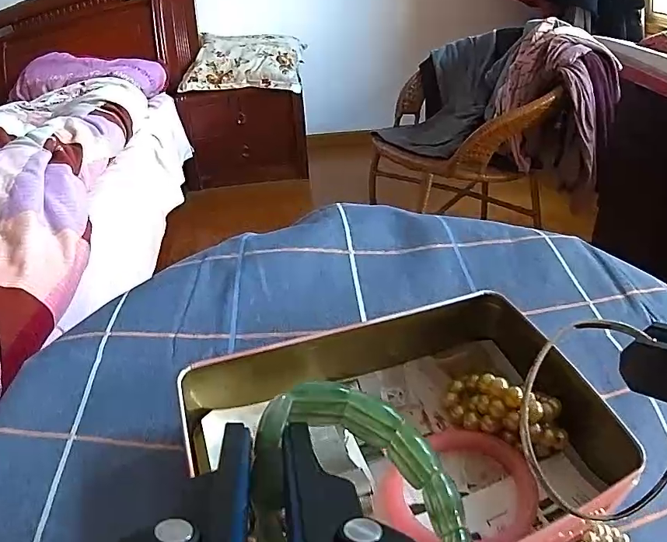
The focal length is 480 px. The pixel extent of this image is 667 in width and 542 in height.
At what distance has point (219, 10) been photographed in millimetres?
1971

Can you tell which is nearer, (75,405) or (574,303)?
(75,405)

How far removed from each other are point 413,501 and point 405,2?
7.863 ft

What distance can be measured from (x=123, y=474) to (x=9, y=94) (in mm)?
2076

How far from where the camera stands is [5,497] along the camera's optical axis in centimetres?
19.4

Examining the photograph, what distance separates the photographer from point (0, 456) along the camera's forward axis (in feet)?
0.707

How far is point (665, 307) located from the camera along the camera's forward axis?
322 millimetres

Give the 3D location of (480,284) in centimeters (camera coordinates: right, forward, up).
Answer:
(11.6, 36.4, -0.9)

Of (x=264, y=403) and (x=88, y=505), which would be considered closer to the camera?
(x=88, y=505)

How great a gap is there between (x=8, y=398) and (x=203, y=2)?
2192 mm

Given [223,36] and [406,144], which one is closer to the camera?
[406,144]

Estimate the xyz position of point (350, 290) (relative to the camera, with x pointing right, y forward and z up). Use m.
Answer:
(0.013, 0.360, -0.014)

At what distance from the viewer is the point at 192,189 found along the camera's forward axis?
2.045m

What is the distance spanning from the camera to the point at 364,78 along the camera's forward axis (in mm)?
2287

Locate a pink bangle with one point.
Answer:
(512, 463)

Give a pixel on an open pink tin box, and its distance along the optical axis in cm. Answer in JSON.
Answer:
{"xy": [451, 314], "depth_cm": 28.1}

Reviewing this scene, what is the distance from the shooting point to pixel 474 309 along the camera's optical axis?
28.7cm

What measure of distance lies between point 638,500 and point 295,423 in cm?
21.5

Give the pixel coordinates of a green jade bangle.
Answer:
(379, 431)

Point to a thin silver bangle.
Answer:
[536, 392]

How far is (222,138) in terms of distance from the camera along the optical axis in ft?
6.413
